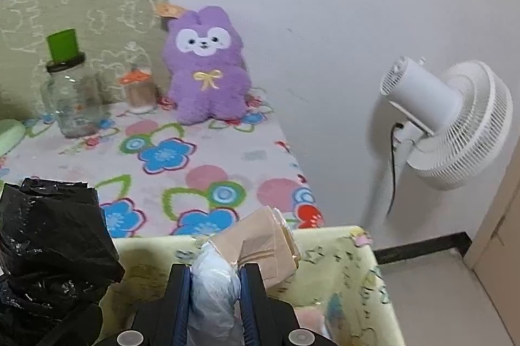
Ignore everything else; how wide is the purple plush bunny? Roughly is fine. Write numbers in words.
Thirteen centimetres.
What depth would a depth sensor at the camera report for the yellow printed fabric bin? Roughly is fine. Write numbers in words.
Seventeen centimetres.
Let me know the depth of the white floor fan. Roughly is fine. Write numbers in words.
Fifty-one centimetres.
